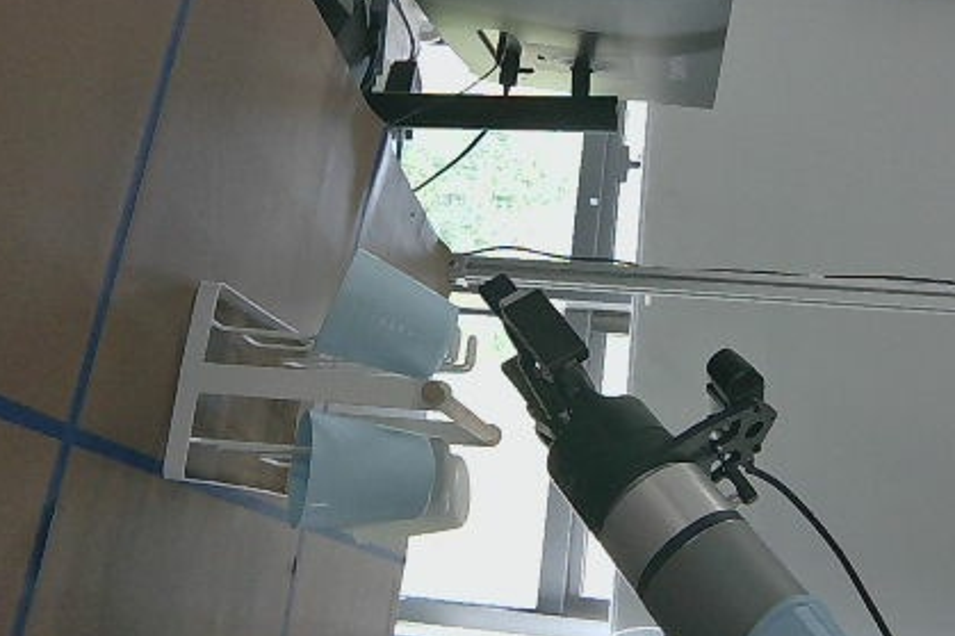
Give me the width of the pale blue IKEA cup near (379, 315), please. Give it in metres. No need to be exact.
0.09 metres.
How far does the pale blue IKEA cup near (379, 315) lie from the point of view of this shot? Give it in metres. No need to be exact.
0.70 metres.
